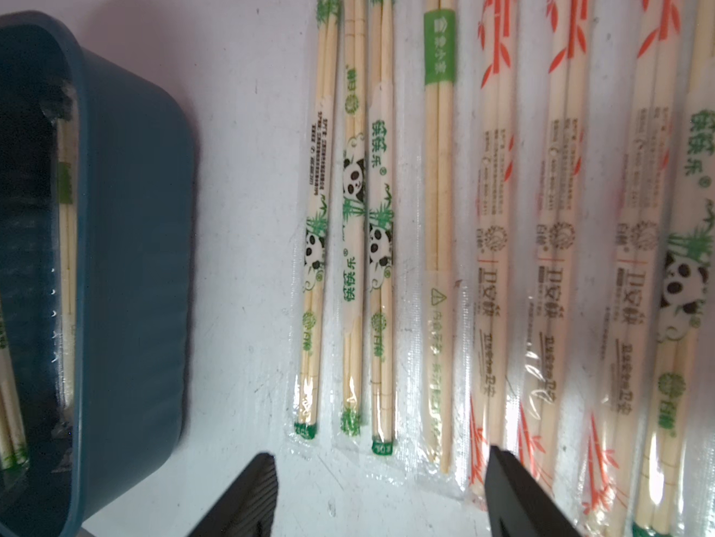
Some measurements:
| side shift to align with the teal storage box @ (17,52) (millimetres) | 197 left |
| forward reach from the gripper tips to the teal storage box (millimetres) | 153 |
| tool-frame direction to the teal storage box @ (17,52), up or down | up |
